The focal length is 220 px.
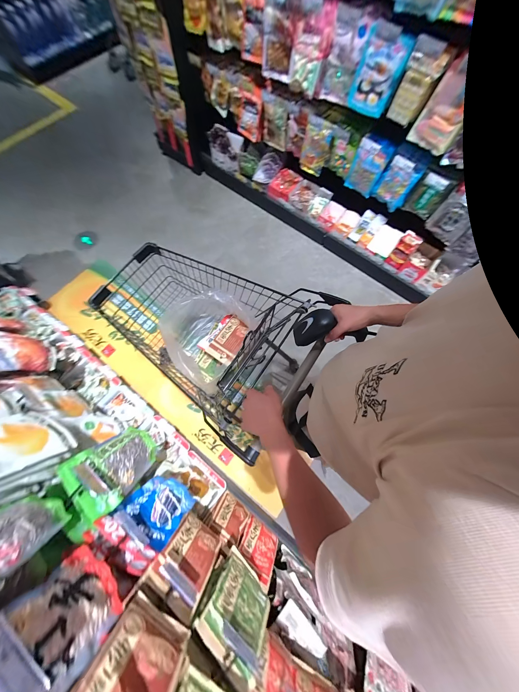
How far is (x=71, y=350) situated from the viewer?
1240 mm

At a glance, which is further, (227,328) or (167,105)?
(167,105)

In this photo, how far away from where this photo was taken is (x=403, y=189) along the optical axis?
48.57 inches

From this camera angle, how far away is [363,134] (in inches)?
46.47

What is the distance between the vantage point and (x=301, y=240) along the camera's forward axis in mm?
1792

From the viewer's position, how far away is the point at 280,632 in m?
0.773

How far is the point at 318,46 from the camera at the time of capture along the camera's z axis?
982 mm

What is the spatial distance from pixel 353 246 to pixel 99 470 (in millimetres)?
1783

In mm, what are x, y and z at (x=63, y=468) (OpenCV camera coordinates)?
(-513, 321, 587)

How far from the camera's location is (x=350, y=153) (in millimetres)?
1296

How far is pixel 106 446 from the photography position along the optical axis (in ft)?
2.269

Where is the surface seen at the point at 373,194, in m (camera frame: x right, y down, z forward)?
(0.700, -0.930, 1.384)

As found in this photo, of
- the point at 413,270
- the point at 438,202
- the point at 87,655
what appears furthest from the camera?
the point at 413,270

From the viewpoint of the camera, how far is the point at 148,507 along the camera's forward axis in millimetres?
657

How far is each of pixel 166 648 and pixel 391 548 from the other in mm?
559

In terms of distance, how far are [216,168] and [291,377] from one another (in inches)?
66.95

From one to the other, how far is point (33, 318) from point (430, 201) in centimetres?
228.1

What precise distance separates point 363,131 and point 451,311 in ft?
4.921

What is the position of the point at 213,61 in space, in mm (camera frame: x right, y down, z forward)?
(-273, -1686, 1332)

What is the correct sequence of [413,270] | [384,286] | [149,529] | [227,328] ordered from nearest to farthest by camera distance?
1. [149,529]
2. [227,328]
3. [413,270]
4. [384,286]

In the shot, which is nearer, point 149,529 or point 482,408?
point 482,408

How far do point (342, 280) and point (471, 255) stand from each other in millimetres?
701
